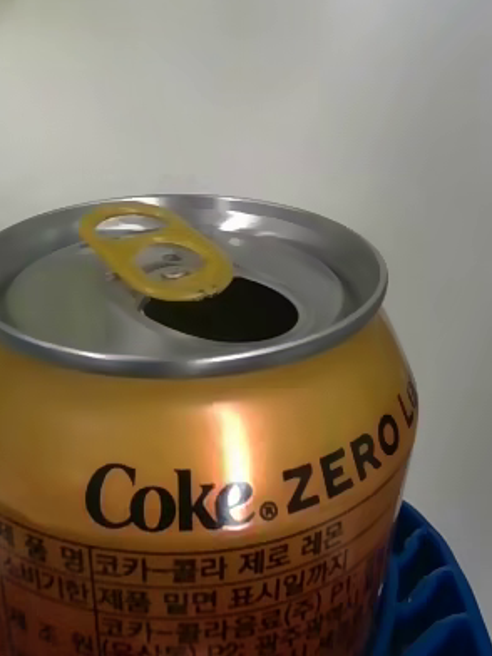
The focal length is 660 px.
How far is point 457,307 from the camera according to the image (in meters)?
0.462

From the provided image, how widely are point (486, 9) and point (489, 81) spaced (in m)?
0.054

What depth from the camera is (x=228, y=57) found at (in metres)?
0.438

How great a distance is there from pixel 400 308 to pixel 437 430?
0.276 ft

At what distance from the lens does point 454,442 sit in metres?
0.456

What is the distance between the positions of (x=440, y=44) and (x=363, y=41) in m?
0.057

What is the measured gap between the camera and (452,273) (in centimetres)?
46.2

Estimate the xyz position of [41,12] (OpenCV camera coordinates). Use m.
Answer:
(-0.136, -0.211, 0.414)

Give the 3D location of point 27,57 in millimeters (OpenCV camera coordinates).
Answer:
(-144, -178, 411)

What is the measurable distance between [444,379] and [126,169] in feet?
0.832

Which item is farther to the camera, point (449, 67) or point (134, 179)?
point (449, 67)

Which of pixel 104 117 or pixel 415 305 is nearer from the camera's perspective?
pixel 104 117

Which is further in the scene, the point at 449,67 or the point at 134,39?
the point at 449,67

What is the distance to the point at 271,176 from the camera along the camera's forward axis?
1.443 ft

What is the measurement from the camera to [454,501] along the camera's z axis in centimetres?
45.4

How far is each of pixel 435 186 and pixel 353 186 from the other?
0.059 m

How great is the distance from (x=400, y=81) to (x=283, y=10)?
0.314ft

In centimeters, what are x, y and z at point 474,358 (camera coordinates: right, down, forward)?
(15.3, 2.0, 46.2)

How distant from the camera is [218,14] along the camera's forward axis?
1.436ft

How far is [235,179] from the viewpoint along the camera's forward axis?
0.434 meters

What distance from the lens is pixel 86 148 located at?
41.6cm
